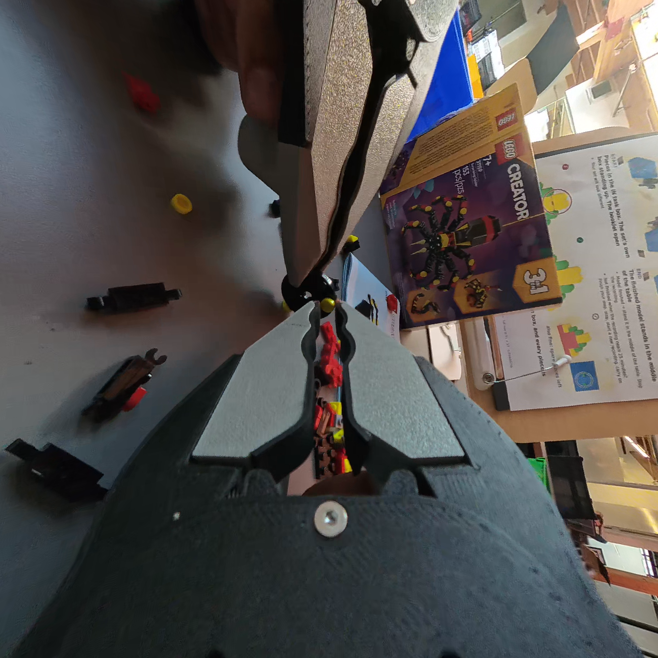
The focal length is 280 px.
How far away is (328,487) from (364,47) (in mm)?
184

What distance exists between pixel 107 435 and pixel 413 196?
1.031ft

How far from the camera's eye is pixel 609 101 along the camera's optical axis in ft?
15.506

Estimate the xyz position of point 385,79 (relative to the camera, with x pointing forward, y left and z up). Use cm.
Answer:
(11.2, -2.3, 10.1)

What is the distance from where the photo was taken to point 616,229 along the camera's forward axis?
30.6 cm

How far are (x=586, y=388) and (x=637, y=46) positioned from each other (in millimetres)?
7541

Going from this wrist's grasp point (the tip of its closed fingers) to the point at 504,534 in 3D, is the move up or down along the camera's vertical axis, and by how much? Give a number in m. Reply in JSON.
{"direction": "down", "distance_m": 0.050}

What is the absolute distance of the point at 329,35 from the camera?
83 millimetres

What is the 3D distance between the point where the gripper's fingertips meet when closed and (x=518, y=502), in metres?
0.115

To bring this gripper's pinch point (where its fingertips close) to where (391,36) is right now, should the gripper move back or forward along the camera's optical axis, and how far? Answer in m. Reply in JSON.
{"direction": "back", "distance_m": 0.043}

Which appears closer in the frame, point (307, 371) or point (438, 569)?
point (438, 569)

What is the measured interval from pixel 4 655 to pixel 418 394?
0.121 m

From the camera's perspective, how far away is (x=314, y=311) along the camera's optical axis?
123 millimetres

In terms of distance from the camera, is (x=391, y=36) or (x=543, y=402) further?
(x=543, y=402)

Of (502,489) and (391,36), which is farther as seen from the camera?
(391,36)

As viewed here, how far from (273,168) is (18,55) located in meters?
0.082

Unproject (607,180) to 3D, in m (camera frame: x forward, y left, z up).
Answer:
(0.310, -0.313, 0.167)

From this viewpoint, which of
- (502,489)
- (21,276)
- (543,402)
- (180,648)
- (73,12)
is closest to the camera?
(180,648)

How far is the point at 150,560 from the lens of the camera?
0.044m

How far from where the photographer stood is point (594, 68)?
4.828m

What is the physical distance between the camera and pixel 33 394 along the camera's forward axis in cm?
7.8

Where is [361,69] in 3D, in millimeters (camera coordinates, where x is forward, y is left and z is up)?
(97, -11, 92)

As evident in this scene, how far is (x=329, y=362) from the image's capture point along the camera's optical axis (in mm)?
179

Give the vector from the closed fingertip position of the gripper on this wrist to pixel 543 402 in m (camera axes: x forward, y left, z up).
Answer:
(0.151, -0.236, -0.095)

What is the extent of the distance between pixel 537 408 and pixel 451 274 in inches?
7.16

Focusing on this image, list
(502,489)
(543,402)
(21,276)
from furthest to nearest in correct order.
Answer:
(543,402), (21,276), (502,489)

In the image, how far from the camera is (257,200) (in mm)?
161
